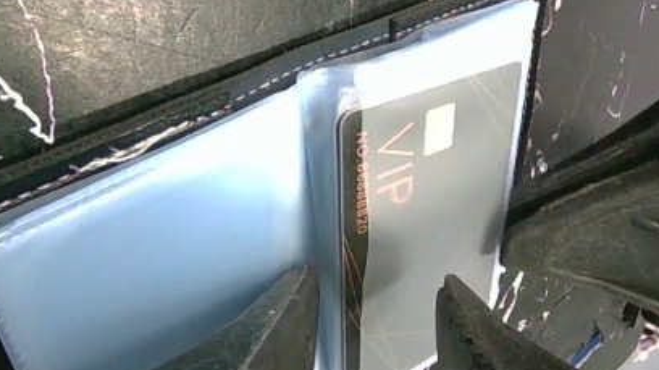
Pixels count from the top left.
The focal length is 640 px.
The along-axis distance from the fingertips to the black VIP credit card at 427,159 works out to 1.8 cm.
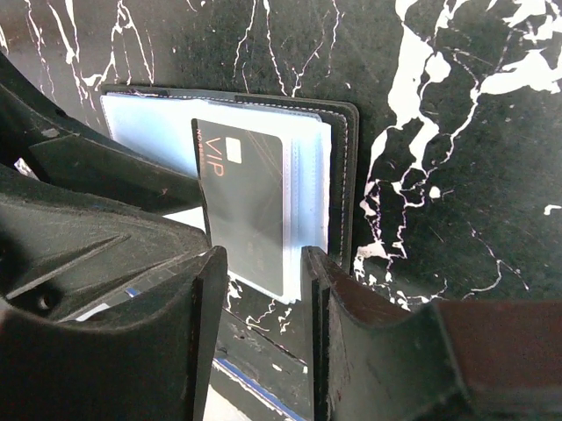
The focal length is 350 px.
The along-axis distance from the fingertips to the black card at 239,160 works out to 3.7 cm.
